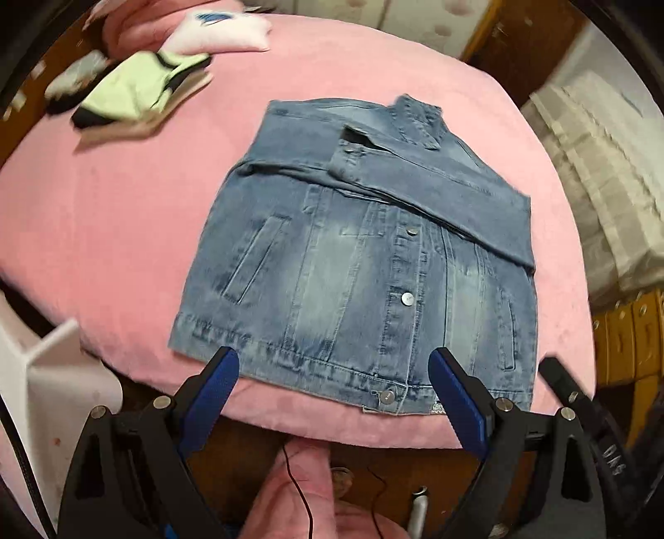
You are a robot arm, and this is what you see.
What depth does the camera see the spot at pixel x=224, y=299 at?
0.267 meters.
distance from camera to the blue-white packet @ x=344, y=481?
Not found.
Find the depth of the blue denim jacket @ x=356, y=265.
0.316 meters.
